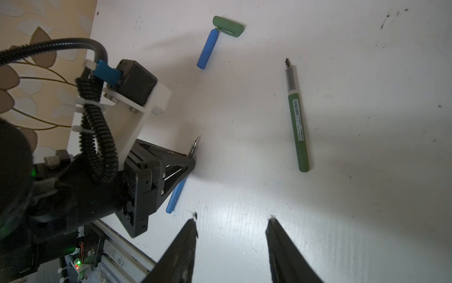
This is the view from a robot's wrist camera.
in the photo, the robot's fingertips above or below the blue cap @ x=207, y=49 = Below.
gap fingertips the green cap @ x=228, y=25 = 9.7 inches.
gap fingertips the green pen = 4.7 inches.
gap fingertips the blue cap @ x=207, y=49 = 9.5 inches.
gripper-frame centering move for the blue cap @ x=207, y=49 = 1.3 inches to the left, then 3.6 inches up.
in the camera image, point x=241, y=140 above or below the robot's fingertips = Above.
